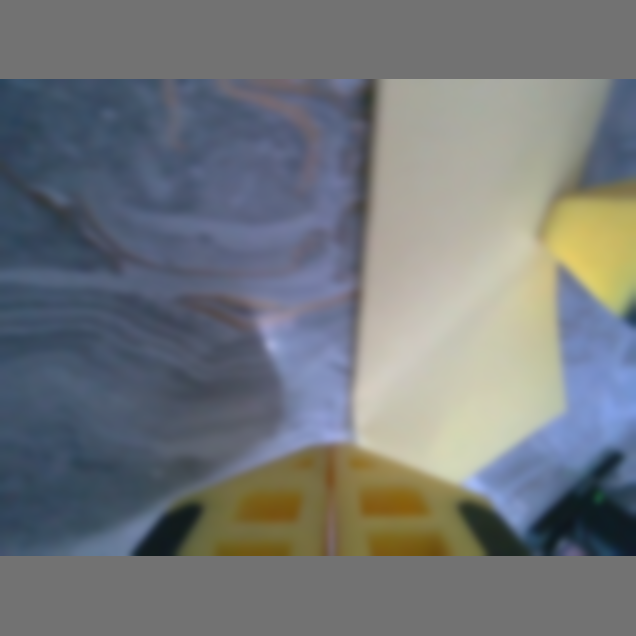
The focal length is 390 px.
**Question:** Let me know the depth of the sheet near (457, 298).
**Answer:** Roughly 12.0 centimeters.

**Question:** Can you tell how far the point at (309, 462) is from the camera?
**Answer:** It's roughly 7.9 centimeters from the lens.

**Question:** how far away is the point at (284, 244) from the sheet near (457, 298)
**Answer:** Just about 6.6 centimeters.

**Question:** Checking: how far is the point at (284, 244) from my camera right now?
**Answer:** 7.6 centimeters from the camera.

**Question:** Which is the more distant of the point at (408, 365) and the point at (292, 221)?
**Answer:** The point at (408, 365) lies farther out.

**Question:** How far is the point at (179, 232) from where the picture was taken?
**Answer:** Looks like 6.4 centimeters.

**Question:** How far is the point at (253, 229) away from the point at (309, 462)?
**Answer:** 4.7 centimeters or so.

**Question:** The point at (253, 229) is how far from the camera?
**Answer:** Close to 7.1 centimeters.

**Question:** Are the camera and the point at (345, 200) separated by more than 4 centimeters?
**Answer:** Yes.

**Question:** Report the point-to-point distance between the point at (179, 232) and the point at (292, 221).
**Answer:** 2.2 centimeters

